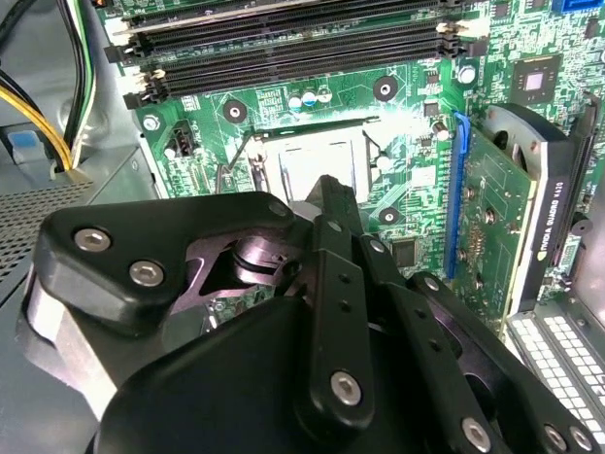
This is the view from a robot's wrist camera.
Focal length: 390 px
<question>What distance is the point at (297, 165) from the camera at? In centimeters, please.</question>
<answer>Roughly 20.5 cm</answer>
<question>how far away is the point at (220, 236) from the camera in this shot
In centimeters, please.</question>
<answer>Roughly 9.6 cm</answer>
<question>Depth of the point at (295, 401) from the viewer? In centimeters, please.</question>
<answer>Roughly 6.4 cm</answer>
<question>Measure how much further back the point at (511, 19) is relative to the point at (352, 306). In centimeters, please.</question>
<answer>Roughly 8.6 cm</answer>
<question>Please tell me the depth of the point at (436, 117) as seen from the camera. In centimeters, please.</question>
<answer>Roughly 19.6 cm</answer>
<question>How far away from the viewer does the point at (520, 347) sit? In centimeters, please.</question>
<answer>Roughly 24.7 cm</answer>
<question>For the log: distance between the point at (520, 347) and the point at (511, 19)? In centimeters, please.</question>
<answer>Roughly 19.3 cm</answer>
